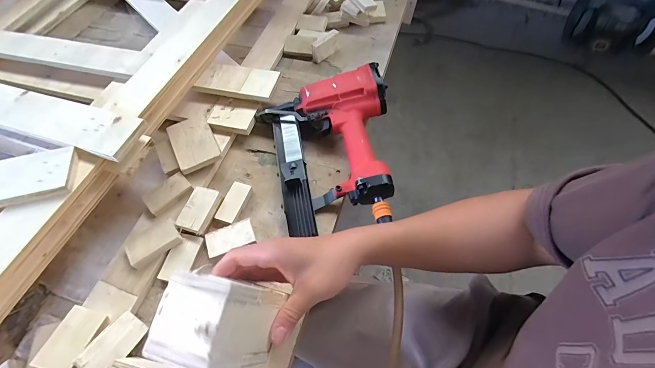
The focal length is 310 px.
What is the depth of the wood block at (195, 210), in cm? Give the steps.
Edges: (211, 189), (187, 231)
True size ~ 7.7 cm
Size in the image = sqrt((211 - 187)**2 + (231 - 189)**2) = 48 px
Depth = focal length * true size / size in the image = 310 * 7.7 / 48 = 49.7 cm
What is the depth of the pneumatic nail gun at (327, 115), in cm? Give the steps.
Edges: (338, 74), (379, 223)
True size ~ 26.1 cm
Size in the image = sqrt((379 - 338)**2 + (223 - 74)**2) = 155 px
Depth = focal length * true size / size in the image = 310 * 26.1 / 155 = 52.2 cm
